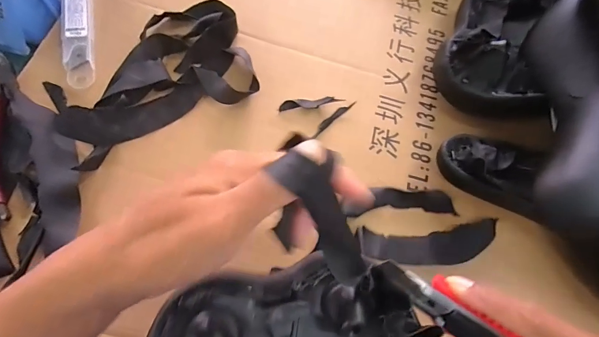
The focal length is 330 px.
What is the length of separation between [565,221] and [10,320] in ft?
0.947

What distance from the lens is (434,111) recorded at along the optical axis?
337 millimetres

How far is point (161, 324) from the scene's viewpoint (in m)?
0.202

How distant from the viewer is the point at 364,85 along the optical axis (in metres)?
0.339

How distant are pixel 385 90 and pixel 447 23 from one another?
0.128m

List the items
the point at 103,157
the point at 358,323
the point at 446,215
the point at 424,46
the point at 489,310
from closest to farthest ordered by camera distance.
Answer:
the point at 489,310
the point at 358,323
the point at 103,157
the point at 446,215
the point at 424,46

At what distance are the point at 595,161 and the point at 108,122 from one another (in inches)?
13.70

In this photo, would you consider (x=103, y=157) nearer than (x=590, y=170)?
No

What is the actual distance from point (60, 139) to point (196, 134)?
0.108m

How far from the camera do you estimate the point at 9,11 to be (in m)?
0.277

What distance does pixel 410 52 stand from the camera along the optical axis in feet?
1.182

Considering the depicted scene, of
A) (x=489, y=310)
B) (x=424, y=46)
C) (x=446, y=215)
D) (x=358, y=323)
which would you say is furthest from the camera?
(x=424, y=46)

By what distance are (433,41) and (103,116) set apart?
34.1cm

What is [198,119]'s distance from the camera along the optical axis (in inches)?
11.74

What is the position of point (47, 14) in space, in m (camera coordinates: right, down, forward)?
(-0.239, -0.146, 0.314)

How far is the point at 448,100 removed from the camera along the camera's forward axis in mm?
335

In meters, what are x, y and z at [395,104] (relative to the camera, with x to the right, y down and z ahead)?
(0.097, -0.065, 0.335)

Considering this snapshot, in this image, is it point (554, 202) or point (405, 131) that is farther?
point (405, 131)

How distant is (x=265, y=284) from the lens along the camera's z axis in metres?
0.224

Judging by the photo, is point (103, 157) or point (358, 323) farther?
point (103, 157)

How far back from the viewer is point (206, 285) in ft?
0.685

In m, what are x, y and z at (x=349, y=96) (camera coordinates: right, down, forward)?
(0.050, -0.072, 0.331)

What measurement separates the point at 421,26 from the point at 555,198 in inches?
9.82
